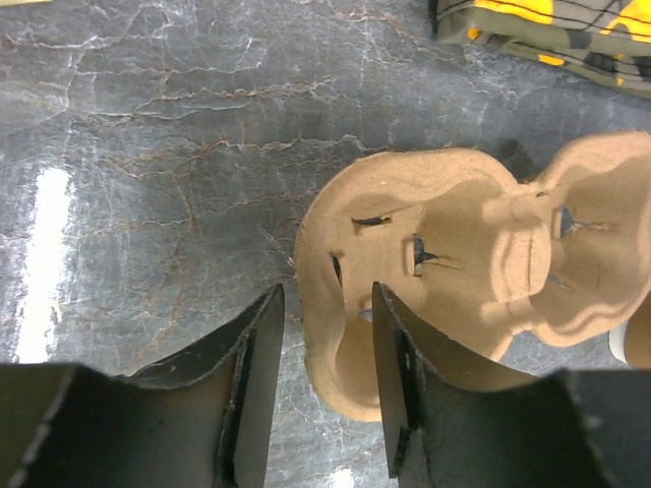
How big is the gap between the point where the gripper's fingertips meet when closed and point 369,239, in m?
0.048

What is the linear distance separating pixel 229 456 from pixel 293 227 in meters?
0.112

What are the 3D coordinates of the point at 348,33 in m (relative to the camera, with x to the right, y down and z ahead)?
(0.007, -0.090, 0.167)

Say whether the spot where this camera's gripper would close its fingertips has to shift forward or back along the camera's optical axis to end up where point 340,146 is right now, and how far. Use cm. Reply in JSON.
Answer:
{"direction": "forward", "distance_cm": 2.6}

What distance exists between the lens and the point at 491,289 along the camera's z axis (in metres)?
0.174

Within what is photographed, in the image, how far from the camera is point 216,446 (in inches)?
2.51

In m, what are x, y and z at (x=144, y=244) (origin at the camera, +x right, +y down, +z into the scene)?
(-0.071, 0.000, 0.150)

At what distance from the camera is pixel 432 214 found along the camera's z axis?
7.50 inches

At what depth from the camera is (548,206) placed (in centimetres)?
23.6

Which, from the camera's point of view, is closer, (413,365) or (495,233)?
(413,365)

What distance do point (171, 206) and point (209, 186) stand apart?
0.053 feet

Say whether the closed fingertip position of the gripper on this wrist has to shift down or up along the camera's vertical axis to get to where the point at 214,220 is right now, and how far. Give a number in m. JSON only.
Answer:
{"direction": "up", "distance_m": 0.029}

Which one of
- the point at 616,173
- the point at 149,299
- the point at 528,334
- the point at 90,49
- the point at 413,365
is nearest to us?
the point at 413,365

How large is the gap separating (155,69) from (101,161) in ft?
0.124

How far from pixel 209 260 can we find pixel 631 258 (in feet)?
0.745

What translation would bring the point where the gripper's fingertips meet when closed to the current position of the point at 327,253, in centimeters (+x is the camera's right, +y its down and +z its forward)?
(0.0, -1.6, -1.5)

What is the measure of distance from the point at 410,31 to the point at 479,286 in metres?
0.119

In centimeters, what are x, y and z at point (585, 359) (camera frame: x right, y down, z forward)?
(18.3, 8.2, 28.4)

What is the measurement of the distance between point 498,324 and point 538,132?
11.5 cm

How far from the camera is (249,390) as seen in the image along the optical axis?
0.085m

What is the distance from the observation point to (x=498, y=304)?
18.4cm

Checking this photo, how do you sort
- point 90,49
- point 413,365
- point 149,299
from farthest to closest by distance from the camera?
point 149,299 → point 90,49 → point 413,365

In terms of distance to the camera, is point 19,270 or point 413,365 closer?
point 413,365

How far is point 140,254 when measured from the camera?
5.91 inches

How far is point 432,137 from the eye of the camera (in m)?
0.194

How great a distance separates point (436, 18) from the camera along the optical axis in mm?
174

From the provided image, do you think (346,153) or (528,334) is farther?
(528,334)
